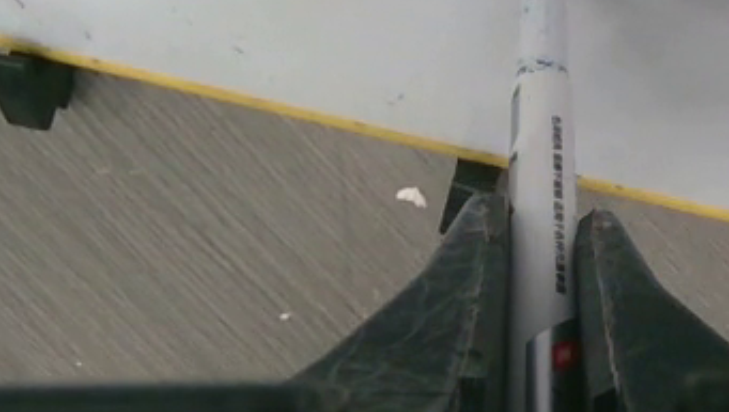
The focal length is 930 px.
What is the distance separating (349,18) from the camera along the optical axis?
22.2 centimetres

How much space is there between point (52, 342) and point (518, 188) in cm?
26.7

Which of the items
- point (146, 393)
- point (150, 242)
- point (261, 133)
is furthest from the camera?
point (150, 242)

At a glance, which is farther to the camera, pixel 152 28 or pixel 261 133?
pixel 261 133

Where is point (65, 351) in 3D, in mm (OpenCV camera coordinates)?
(-102, 50, 363)

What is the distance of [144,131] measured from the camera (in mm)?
330

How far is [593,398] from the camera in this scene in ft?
0.298

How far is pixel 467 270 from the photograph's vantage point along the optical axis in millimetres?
112

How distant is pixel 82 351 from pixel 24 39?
0.383ft

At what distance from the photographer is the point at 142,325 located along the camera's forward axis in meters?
0.353

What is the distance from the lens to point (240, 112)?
0.320 meters

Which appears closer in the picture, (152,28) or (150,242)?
(152,28)

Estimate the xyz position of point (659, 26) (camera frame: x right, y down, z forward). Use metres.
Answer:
(0.060, -0.037, 0.180)

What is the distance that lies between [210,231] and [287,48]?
104 millimetres

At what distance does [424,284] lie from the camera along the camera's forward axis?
0.358 feet

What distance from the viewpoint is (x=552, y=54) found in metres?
0.148

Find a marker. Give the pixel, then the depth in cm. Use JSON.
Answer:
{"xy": [541, 71], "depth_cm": 14.5}

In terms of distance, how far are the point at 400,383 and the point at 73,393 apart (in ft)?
0.148
